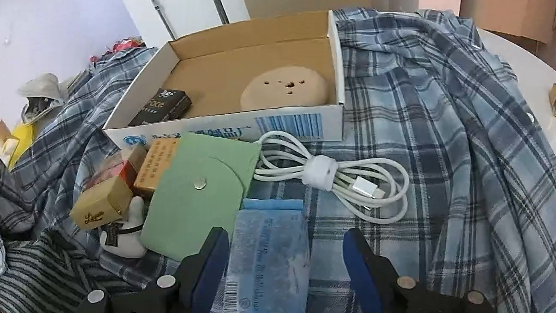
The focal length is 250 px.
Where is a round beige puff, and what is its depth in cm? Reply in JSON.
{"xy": [284, 89], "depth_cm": 22.5}
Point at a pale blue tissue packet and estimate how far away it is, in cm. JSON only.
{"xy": [268, 263], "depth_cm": 12.8}
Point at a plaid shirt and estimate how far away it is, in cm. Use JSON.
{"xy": [448, 140], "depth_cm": 17.0}
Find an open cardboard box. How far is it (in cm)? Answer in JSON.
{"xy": [243, 126], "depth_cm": 19.2}
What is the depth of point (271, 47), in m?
0.303
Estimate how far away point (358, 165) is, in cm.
16.6
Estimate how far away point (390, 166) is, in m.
0.163
